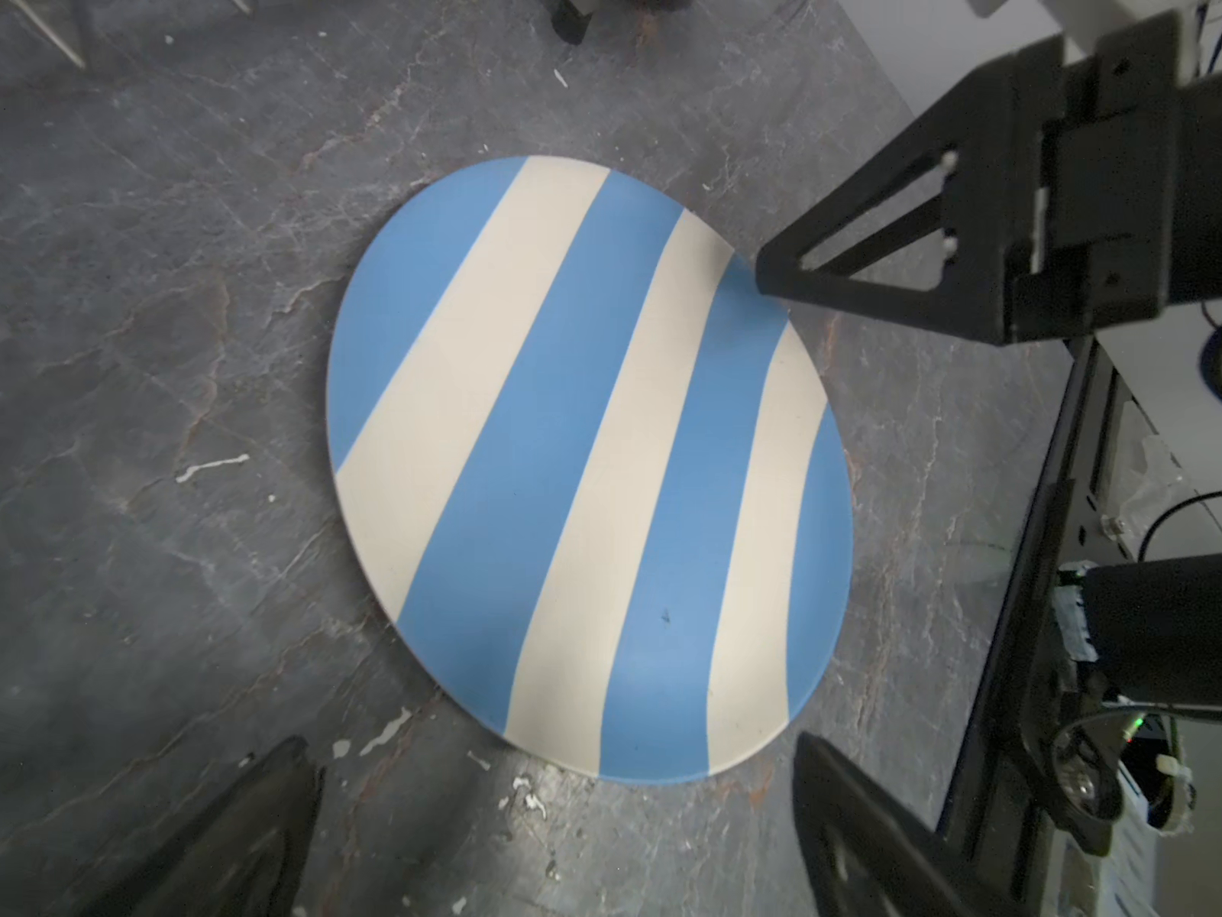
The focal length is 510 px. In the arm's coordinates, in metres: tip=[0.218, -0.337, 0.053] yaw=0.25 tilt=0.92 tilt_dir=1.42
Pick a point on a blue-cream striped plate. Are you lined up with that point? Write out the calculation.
Blue-cream striped plate: at (589, 466)
Spot straight below the gripper: (469, 734)
Gap right in the image ≈ 0.033 m
Gap up in the image ≈ 0.071 m
Image right, in the arm's axes = (cos(yaw), sin(yaw)) = (cos(0.25), sin(0.25)) = (0.969, 0.247)
Image up, in the arm's axes = (-sin(yaw), cos(yaw)) = (-0.247, 0.969)
Move = gap right × image right + gap up × image up = 0.033 × (0.969, 0.247) + 0.071 × (-0.247, 0.969) = (0.014, 0.077) m
Target = tip + move = (0.218, -0.337) + (0.014, 0.077) = (0.232, -0.260) m
Distance to move = √(0.014² + 0.077²) = 0.078 m
Lined up (within 0.02 m)? 0.078 ≥ 0.02, so no
